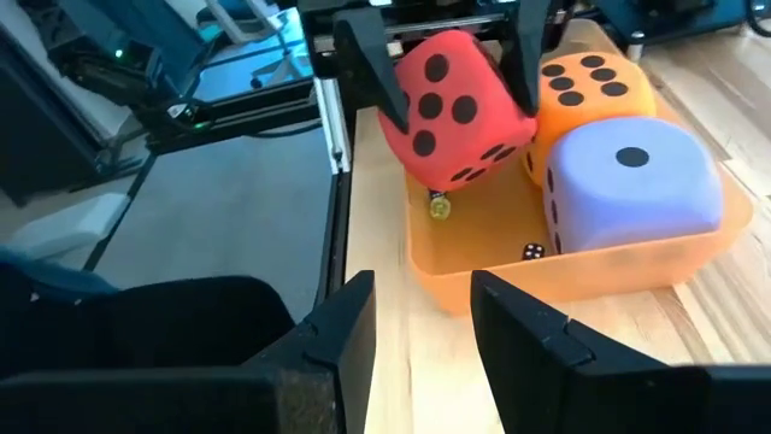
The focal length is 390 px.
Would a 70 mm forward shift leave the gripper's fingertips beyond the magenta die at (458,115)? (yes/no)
no
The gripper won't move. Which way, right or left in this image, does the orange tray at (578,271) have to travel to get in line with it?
left
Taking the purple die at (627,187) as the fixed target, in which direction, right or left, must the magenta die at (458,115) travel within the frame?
right
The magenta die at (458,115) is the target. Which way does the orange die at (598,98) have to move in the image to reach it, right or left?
left
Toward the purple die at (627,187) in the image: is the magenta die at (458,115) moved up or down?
down
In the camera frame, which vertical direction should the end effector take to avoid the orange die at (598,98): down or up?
down
